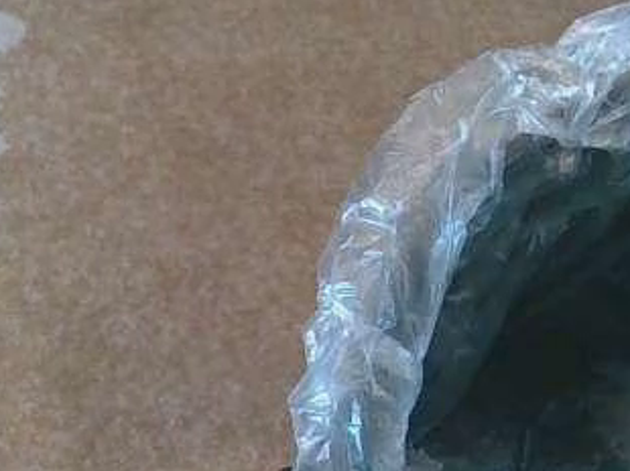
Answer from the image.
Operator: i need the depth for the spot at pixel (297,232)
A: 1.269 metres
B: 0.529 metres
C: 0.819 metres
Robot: B
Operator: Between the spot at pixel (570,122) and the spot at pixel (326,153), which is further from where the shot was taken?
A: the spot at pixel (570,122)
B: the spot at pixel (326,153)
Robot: B
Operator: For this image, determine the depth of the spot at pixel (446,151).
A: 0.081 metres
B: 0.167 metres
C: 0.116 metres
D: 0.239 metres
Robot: B
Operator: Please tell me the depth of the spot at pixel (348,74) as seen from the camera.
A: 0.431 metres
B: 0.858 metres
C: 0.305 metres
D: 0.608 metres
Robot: D
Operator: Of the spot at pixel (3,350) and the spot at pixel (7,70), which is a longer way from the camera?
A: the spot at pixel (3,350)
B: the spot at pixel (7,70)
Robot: B
